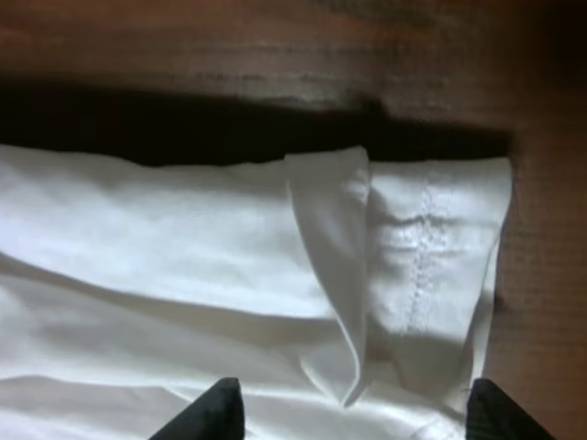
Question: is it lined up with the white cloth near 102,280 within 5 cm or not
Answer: no

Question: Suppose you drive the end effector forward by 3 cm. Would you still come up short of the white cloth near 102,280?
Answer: yes

